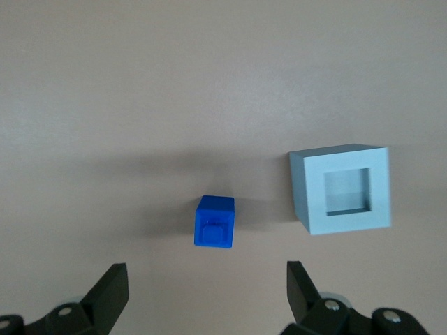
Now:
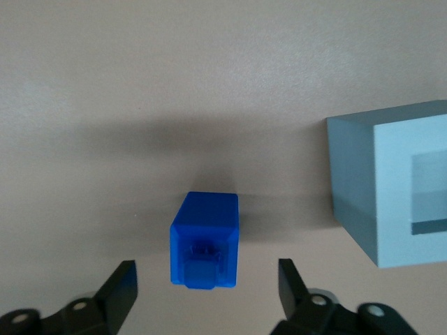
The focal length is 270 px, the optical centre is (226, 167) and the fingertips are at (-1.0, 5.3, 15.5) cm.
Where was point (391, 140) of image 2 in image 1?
[312, 165]
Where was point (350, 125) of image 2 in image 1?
[298, 157]
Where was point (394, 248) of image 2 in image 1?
[317, 223]
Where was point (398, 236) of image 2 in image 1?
[319, 216]
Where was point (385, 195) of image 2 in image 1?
[311, 194]
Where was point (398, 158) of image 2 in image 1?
[316, 175]
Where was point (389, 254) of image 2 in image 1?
[315, 226]
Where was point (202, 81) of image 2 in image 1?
[213, 128]
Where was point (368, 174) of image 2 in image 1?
[304, 183]
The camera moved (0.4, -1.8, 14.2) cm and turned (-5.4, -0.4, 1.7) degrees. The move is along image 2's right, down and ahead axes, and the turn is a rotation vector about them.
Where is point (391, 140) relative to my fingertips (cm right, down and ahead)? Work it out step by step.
Match in image 1: (312, 165)
Lens distortion: small
Without the rotation = (312, 165) rotated by (5.4, 0.4, -1.7) degrees = (314, 137)
Shift in x = 314 - 391 = -77 px
Pixels from centre = 314 - 226 = 88 px
Depth = (focal length · move right - pixels from centre · move ahead) / shift = (270 · 0.4 - 88 · 14.2) / (-77) = (108 - 1249.6) / (-77) = -1141.6 / (-77) = 14.8 cm
Right of the camera = (x - centre x) · depth / focal length = (391 - 226) · 14.8 / 270 = 9.0 cm
Down from the camera = (y - centre y) · depth / focal length = (140 - 167) · 14.8 / 270 = -1.5 cm
From the fingertips = (right, down, depth) - fingertips = (9.0, -1.5, 14.8) - (-1.0, 5.3, 15.5) = (10.0, -6.8, -0.7) cm
Between the fingers? no
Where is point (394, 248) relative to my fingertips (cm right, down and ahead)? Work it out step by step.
Match in image 1: (317, 223)
Lens distortion: small
Without the rotation = (317, 223) rotated by (5.4, 0.4, -1.7) degrees = (319, 194)
Shift in x = 319 - 394 = -75 px
Pixels from centre = 319 - 226 = 93 px
Depth = (focal length · move right - pixels from centre · move ahead) / shift = (270 · 0.4 - 93 · 14.2) / (-75) = (108 - 1320.6) / (-75) = -1212.6 / (-75) = 16.2 cm
Right of the camera = (x - centre x) · depth / focal length = (394 - 226) · 16.2 / 270 = 10.1 cm
Down from the camera = (y - centre y) · depth / focal length = (248 - 167) · 16.2 / 270 = 4.9 cm
From the fingertips = (right, down, depth) - fingertips = (10.1, 4.9, 16.2) - (-1.0, 5.3, 15.5) = (11.1, -0.4, 0.7) cm
Between the fingers? no
